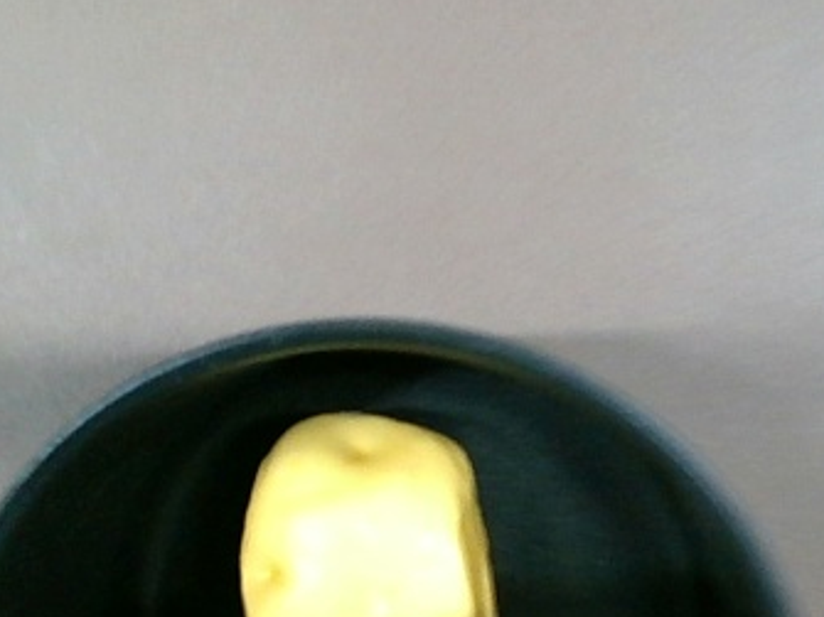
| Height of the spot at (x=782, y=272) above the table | 0 inches |
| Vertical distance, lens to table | 10 inches |
